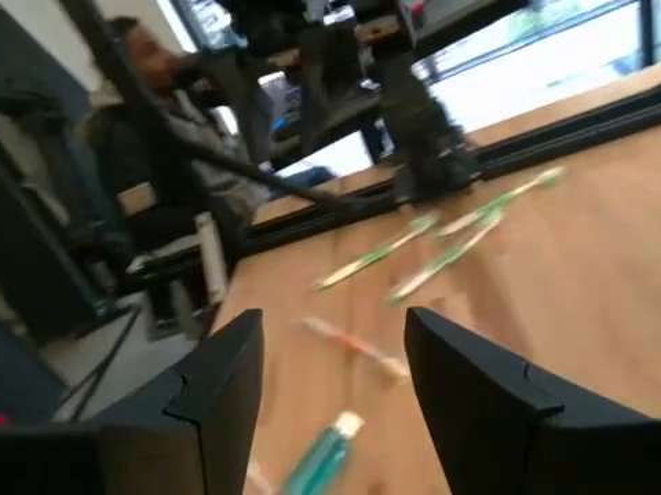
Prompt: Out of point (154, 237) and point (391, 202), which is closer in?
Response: Point (391, 202) is the nearer one.

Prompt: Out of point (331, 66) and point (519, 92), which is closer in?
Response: Point (331, 66) is the nearer one.

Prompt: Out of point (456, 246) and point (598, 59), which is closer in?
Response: Point (456, 246) is the nearer one.

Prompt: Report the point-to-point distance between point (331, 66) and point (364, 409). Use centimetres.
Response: The distance is about 31.8 cm.

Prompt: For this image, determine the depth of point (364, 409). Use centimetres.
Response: It's about 44.5 cm away.

